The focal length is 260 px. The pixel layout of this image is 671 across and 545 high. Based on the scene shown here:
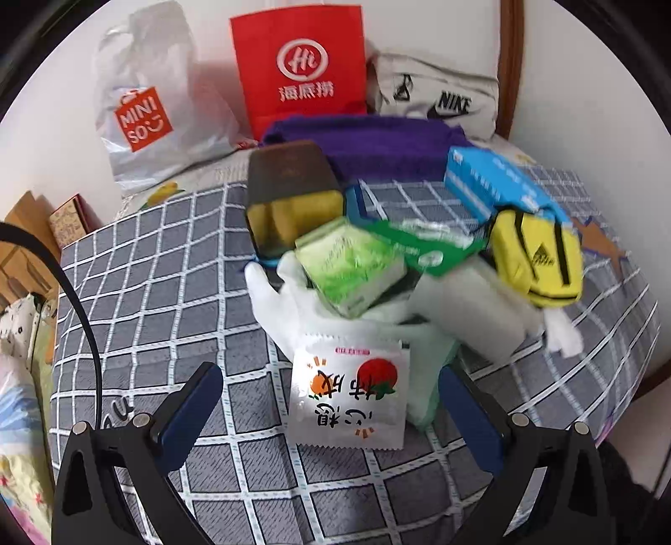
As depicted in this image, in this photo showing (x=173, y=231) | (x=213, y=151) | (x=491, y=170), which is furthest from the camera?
(x=213, y=151)

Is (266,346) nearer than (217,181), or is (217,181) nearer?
(266,346)

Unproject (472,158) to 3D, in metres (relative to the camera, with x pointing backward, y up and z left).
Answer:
(-0.240, 0.156, -0.167)

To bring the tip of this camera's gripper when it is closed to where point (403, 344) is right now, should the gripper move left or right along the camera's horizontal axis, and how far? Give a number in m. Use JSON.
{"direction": "right", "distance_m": 0.041}

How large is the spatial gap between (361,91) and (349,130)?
86mm

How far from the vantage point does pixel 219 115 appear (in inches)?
13.21

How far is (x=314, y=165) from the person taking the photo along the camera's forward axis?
21.0 centimetres

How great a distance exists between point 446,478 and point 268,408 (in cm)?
11.9

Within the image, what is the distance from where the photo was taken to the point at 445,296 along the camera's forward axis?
5.74 inches

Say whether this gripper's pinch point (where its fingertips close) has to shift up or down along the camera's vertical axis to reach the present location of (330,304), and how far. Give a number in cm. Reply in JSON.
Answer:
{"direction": "up", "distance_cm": 2.7}

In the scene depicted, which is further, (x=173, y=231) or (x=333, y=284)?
(x=173, y=231)

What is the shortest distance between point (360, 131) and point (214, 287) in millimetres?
390

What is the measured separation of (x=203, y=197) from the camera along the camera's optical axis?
276 millimetres

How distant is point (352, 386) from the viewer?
130mm

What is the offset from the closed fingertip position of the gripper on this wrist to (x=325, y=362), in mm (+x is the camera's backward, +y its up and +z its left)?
(-4, -3, 3)

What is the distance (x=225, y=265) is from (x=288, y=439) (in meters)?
0.157

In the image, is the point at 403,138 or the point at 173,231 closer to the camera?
the point at 173,231

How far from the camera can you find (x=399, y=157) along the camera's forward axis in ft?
0.913

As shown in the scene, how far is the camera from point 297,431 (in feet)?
0.426

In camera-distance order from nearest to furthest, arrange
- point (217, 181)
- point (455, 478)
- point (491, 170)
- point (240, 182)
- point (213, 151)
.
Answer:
point (455, 478)
point (491, 170)
point (240, 182)
point (217, 181)
point (213, 151)

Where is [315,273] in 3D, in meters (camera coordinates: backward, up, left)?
(-0.175, 0.012, 0.011)

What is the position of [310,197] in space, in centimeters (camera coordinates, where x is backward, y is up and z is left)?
(-18.6, 7.1, 1.5)

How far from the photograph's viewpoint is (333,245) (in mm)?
184

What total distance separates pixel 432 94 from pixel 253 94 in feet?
1.131

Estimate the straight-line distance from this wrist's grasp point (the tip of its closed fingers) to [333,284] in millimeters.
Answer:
50

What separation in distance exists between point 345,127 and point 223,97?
0.250 metres

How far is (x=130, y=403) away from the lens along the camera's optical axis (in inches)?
5.54
